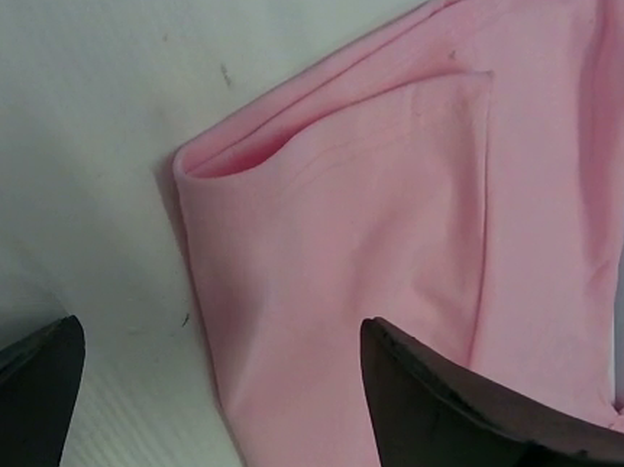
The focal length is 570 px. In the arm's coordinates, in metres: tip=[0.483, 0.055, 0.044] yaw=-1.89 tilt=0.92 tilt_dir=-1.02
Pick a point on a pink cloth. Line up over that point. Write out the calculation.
Pink cloth: pixel (432, 182)
Where the gripper would land: (165, 303)
Gap right in the image: about 0.127 m
Gap up in the image: about 0.029 m
Image right, in the arm's axes = (cos(yaw), sin(yaw)) = (cos(-1.89), sin(-1.89)) = (-0.314, -0.949)
Image up, in the arm's axes = (-sin(yaw), cos(yaw)) = (0.949, -0.314)
Move = gap right * image right + gap up * image up = 0.127 * (-0.314, -0.949) + 0.029 * (0.949, -0.314) = (-0.012, -0.130) m
Target = tip + move = (0.483, 0.055) + (-0.012, -0.130) = (0.471, -0.075) m
Length of the move = sqrt((-0.012)^2 + (-0.130)^2) = 0.131 m
Lined up already (within 0.02 m)? 0.131 >= 0.02, so no
